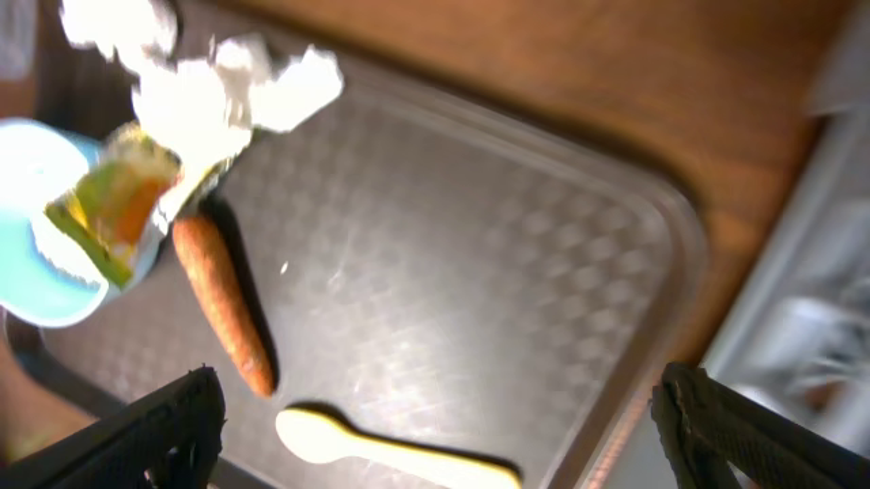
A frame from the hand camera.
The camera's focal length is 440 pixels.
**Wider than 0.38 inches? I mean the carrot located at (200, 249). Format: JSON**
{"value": true}

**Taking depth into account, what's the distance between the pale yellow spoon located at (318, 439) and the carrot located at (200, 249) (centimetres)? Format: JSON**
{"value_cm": 14.1}

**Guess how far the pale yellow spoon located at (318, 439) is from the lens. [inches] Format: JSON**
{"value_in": 11.2}

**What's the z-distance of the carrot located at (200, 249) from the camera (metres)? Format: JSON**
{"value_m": 0.260}

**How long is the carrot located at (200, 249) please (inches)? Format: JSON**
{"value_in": 4.7}

